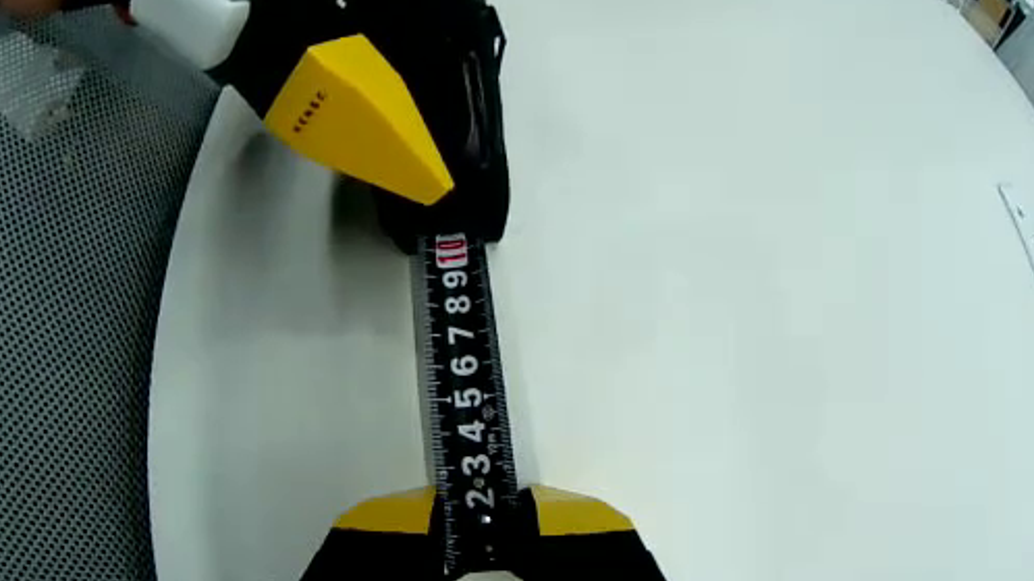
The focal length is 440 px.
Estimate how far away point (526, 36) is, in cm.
21.6
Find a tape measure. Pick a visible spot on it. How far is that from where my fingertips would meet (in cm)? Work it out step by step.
Where the fingertips would meet: at (487, 485), depth ≈ 12.5 cm
Tape measure: at (464, 399), depth ≈ 12.6 cm
Ahead = object depth − fingertip depth = 12.6 − 12.5 = 0.1 cm
Right of the fingertips ≈ -0.7 cm
Down from the fingertips ≈ -2.8 cm
Distance = √(ahead² + right² + down²) = √(0.1² + (-0.7)² + (-2.8)²) = 2.9 cm
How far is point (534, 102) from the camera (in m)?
0.19
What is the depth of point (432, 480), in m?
0.13
